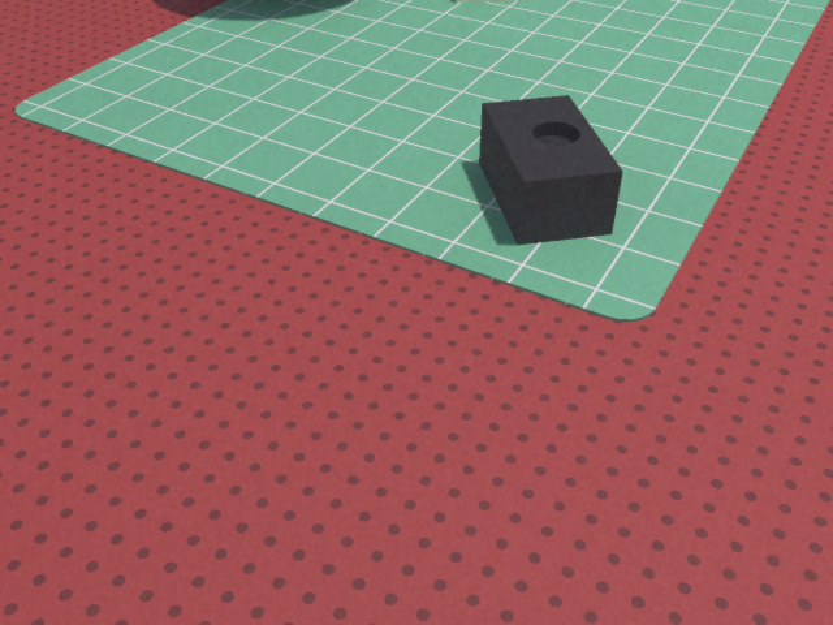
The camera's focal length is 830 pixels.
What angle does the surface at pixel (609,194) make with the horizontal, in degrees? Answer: 90°.
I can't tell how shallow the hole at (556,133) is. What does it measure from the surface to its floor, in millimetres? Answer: 6 mm.
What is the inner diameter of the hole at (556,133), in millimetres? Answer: 20 mm.
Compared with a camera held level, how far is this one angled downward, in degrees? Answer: 41°.
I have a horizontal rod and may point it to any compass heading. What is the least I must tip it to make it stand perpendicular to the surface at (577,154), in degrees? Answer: 90°.
